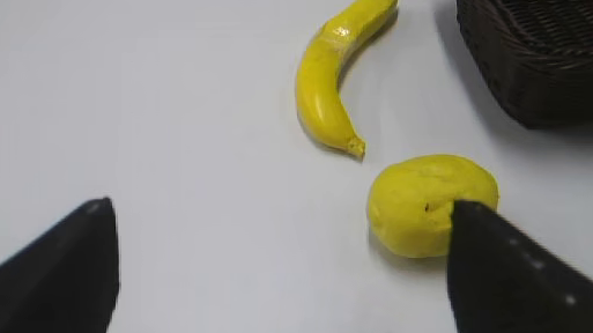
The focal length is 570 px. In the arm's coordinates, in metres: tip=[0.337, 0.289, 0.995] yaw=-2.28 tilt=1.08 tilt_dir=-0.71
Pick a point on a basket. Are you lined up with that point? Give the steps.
Basket: pixel (546, 59)
Spot straight below the gripper: below the picture
Error right in the picture ≈ 0.180 m
Error up in the picture ≈ 0.216 m
Picture right, in the arm's axes = (cos(yaw), sin(yaw)) = (cos(-2.28), sin(-2.28)) = (-0.651, -0.759)
Picture up, in the arm's axes = (-sin(yaw), cos(yaw)) = (0.759, -0.651)
Move = error right × picture right + error up × picture up = 0.180 × (-0.651, -0.759) + 0.216 × (0.759, -0.651) = (0.047, -0.277) m
Goal = tip + move = (0.337, 0.289) + (0.047, -0.277) = (0.384, 0.012) m
Distance to move = √(0.047² + (-0.277)²) = 0.281 m
Lined up (within 0.02 m)? 0.281 ≥ 0.02, so no
